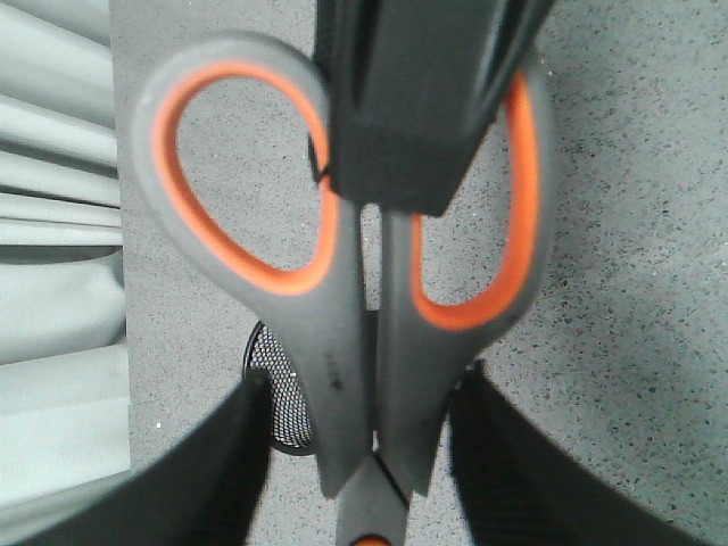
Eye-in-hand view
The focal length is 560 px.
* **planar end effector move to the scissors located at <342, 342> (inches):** 0.1 left, 0.9 up
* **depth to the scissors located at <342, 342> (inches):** 3.8
